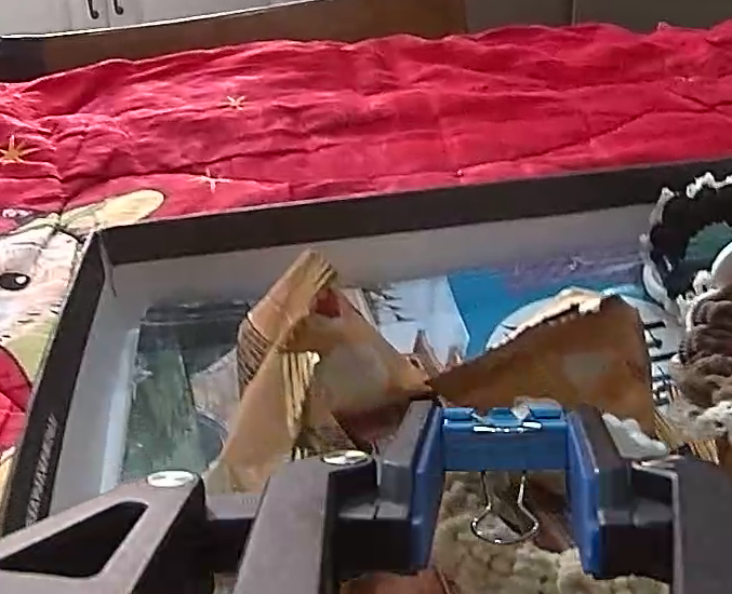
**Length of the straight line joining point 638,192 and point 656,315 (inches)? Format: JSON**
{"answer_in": 2.0}

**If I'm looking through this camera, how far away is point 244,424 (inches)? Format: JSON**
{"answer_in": 6.6}

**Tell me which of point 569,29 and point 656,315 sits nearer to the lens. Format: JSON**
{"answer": "point 656,315"}

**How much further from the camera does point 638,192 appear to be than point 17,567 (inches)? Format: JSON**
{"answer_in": 7.7}

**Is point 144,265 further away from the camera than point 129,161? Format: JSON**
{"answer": false}

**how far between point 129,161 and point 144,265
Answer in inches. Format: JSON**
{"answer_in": 6.4}

